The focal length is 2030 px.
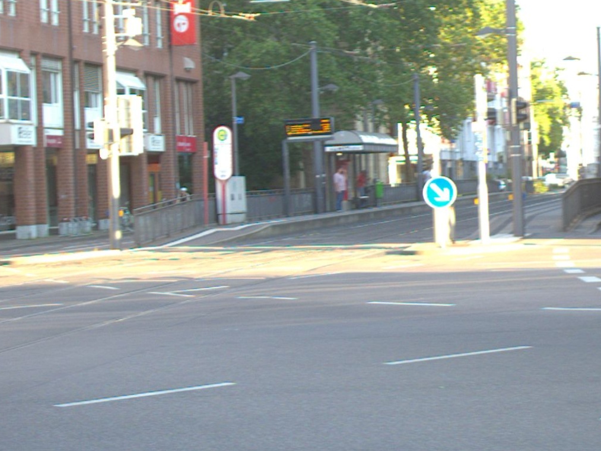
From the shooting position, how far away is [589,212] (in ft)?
168

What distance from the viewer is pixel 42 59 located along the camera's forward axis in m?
71.1

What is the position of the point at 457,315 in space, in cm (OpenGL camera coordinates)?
(171, -98, -2210)

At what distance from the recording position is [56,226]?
72.7 metres

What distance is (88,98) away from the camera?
75.8 meters

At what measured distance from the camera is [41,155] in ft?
233

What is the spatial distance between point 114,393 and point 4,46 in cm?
5312

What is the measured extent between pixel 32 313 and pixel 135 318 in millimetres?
2527

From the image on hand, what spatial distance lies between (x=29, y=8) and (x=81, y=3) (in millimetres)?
5229

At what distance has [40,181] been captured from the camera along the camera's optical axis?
71.1 metres

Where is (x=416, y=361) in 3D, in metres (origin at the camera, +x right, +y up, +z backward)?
(0.95, -1.10, -16.63)

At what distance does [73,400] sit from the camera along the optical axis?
48.7ft

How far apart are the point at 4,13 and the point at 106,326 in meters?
46.0

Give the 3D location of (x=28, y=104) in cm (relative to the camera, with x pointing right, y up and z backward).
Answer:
(-910, 402, -6789)

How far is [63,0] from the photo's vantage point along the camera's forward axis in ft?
243

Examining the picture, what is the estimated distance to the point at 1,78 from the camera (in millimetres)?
67187
